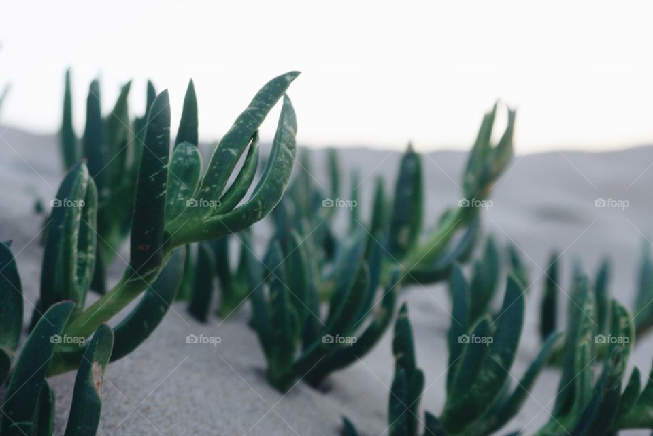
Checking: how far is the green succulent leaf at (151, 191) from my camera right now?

38.7 cm

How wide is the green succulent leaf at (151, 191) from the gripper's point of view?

1.2 cm

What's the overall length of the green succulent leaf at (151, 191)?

7.8 cm

